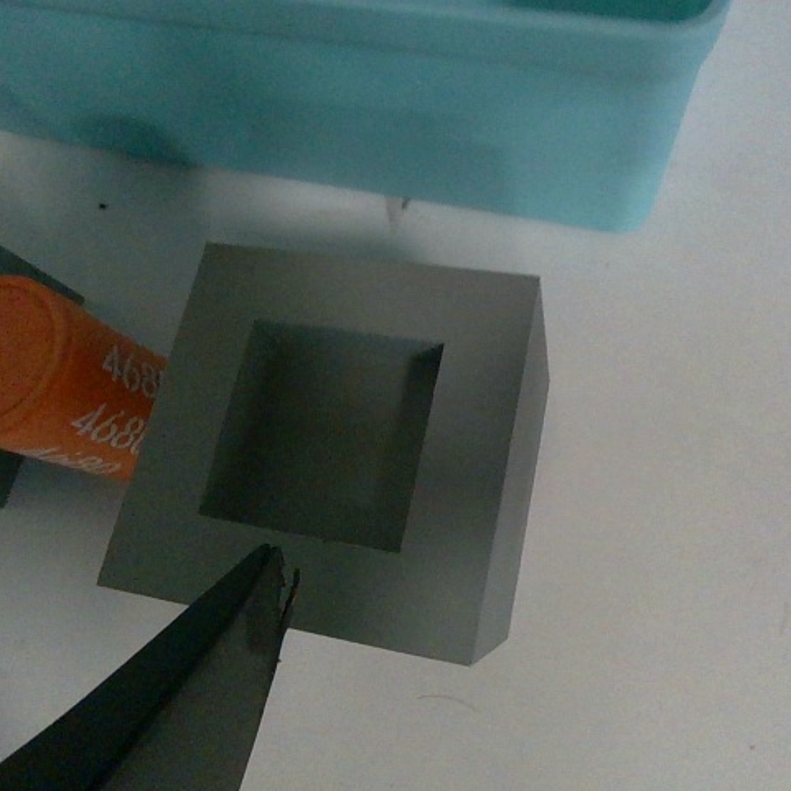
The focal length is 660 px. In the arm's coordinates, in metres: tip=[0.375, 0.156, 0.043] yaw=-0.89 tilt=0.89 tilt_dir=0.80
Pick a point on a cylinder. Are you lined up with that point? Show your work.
Cylinder: pixel (40, 388)
Spot straight below the gripper: (543, 605)
Offset right in the picture ~ -0.126 m
Offset up in the picture ~ 0.048 m
Picture right, in the arm's axes = (cos(yaw), sin(yaw)) = (cos(-0.89), sin(-0.89)) = (0.629, -0.777)
Picture up, in the arm's axes = (-sin(yaw), cos(yaw)) = (0.777, 0.629)
Move = offset right * picture right + offset up * picture up = -0.126 * (0.629, -0.777) + 0.048 * (0.777, 0.629) = (-0.042, 0.128) m
Target = tip + move = (0.375, 0.156) + (-0.042, 0.128) = (0.333, 0.284) m
Distance to move = sqrt((-0.042)**2 + 0.128**2) = 0.135 m
Lined up (within 0.02 m)? 0.135 >= 0.02, so no
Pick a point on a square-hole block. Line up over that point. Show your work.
Square-hole block: pixel (493, 412)
Spot straight below the gripper: (543, 605)
Offset right in the picture ~ -0.008 m
Offset up in the picture ~ 0.038 m
Picture right, in the arm's axes = (cos(yaw), sin(yaw)) = (cos(-0.89), sin(-0.89)) = (0.629, -0.777)
Picture up, in the arm's axes = (-sin(yaw), cos(yaw)) = (0.777, 0.629)
Move = offset right * picture right + offset up * picture up = -0.008 * (0.629, -0.777) + 0.038 * (0.777, 0.629) = (0.024, 0.030) m
Target = tip + move = (0.375, 0.156) + (0.024, 0.030) = (0.399, 0.186) m
Distance to move = sqrt(0.024**2 + 0.030**2) = 0.038 m
Lined up to begin with (within 0.02 m)? 0.038 >= 0.02, so no
